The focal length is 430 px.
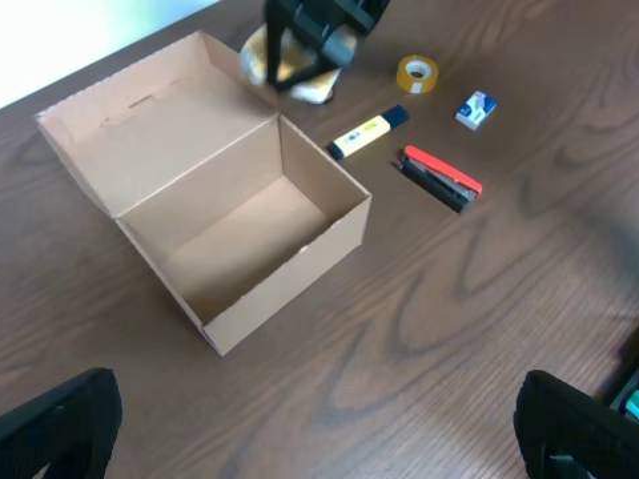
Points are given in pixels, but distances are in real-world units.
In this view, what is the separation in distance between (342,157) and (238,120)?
5.80 inches

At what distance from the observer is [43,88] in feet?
1.926

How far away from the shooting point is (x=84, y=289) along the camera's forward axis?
0.454 m

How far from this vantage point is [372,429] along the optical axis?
1.310 feet

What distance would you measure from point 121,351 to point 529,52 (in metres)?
0.676

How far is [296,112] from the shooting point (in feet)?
1.887

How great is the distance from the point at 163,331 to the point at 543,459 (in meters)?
0.408

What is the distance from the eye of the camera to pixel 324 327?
44.2 centimetres

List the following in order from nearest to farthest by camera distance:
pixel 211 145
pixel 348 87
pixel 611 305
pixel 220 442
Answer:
1. pixel 220 442
2. pixel 211 145
3. pixel 611 305
4. pixel 348 87

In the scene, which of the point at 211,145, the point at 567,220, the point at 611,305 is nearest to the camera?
the point at 211,145

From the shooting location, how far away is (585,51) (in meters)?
0.646

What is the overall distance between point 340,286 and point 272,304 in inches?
3.24

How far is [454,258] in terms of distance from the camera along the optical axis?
481 mm

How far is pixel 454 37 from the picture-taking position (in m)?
0.652

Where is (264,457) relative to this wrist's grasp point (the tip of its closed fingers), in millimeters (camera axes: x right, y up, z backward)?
(-48, -162, -290)

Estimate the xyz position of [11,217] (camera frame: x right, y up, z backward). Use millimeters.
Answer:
(-357, 25, -491)

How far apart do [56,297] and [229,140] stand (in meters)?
0.247

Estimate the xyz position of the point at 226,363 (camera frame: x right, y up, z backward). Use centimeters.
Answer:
(-9.1, -12.2, -42.2)

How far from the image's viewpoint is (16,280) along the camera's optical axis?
1.497 feet

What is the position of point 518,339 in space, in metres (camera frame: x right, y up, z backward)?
(0.203, -0.103, -0.441)

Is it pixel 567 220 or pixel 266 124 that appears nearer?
pixel 266 124

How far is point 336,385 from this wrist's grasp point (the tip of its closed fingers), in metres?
0.338

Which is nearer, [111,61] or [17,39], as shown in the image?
[17,39]

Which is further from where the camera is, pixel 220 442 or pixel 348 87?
pixel 348 87

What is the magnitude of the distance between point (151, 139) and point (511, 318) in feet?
1.364

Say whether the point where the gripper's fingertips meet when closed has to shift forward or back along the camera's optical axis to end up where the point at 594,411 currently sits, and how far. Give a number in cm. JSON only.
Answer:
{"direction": "back", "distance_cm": 2.3}

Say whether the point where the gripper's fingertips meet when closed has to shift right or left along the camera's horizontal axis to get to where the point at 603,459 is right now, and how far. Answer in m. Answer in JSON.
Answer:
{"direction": "right", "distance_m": 0.047}
